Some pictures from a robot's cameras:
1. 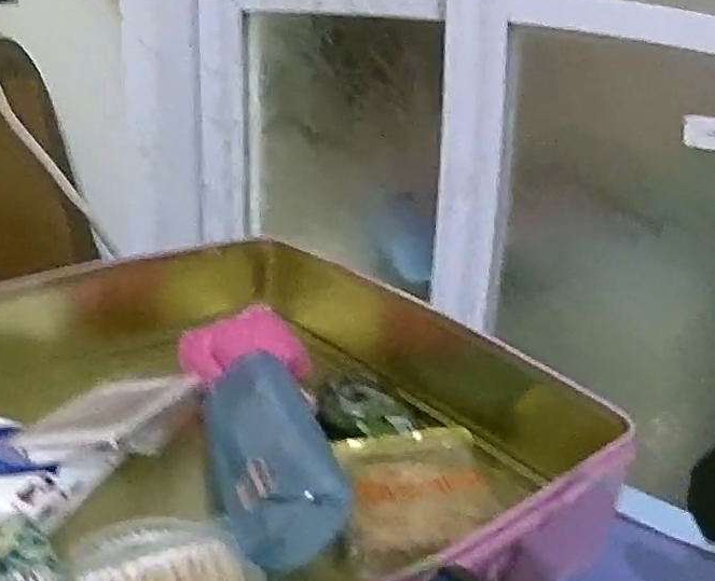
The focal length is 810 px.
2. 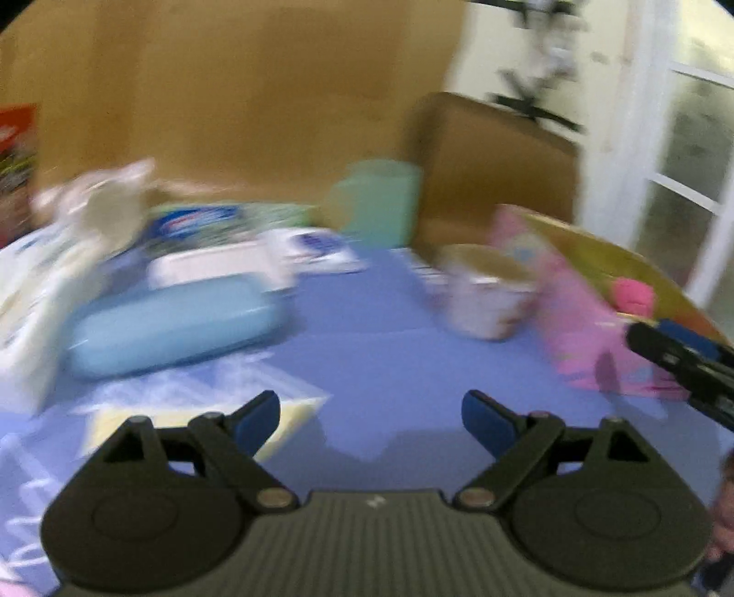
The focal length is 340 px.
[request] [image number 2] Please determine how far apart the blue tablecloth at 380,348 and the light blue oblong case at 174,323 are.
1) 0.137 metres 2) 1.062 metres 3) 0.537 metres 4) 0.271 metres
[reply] 1
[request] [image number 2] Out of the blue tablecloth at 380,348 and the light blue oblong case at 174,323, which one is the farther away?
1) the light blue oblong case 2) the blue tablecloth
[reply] 2
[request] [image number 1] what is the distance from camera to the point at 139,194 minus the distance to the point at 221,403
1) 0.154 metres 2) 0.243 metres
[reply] 2
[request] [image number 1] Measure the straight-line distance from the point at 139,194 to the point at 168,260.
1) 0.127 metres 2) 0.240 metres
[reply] 1
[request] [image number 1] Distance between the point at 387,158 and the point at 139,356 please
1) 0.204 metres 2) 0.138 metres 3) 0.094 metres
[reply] 1
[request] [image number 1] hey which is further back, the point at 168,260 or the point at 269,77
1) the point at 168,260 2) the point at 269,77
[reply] 2
